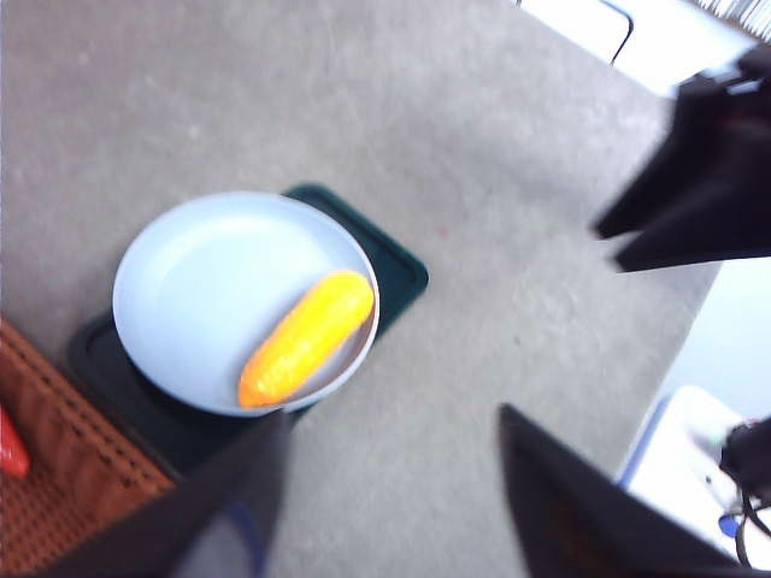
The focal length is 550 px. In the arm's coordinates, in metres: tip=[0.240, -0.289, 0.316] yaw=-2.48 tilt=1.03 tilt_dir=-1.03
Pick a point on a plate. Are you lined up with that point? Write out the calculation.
Plate: at (206, 289)
Where the gripper would land if it went straight down: below the image
Error right in the image ≈ -0.108 m
Error up in the image ≈ 0.229 m
Image right, in the arm's axes = (cos(yaw), sin(yaw)) = (cos(-2.48), sin(-2.48)) = (-0.789, -0.614)
Image up, in the arm's axes = (-sin(yaw), cos(yaw)) = (0.614, -0.789)
Move = error right × image right + error up × image up = -0.108 × (-0.789, -0.614) + 0.229 × (0.614, -0.789) = (0.226, -0.114) m
New position = tip + move = (0.240, -0.289) + (0.226, -0.114) = (0.466, -0.403) m
Length of the move = √(0.226² + (-0.114)²) = 0.253 m
Lined up (within 0.02 m)? 0.253 ≥ 0.02, so no
